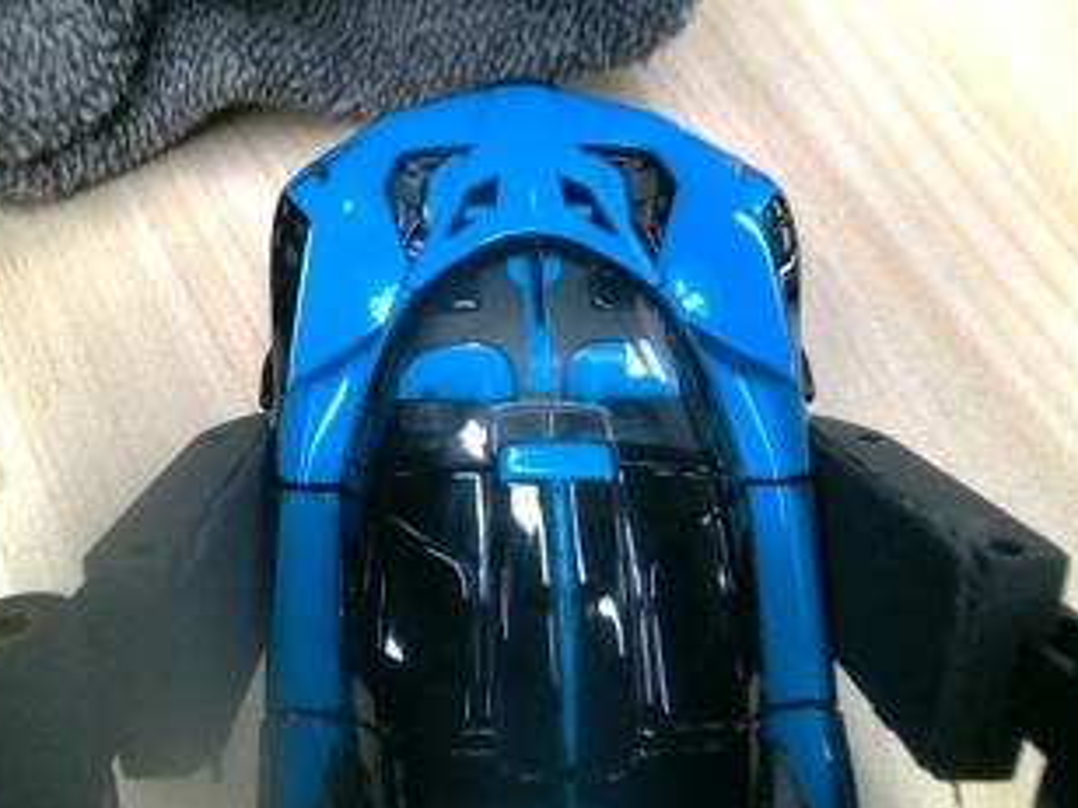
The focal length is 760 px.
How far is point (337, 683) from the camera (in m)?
0.070
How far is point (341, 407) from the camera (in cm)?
7.8
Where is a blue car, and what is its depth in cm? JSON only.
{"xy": [551, 655], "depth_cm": 6.7}
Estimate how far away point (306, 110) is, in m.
0.129
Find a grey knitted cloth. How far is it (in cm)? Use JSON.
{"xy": [40, 92], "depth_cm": 11.3}
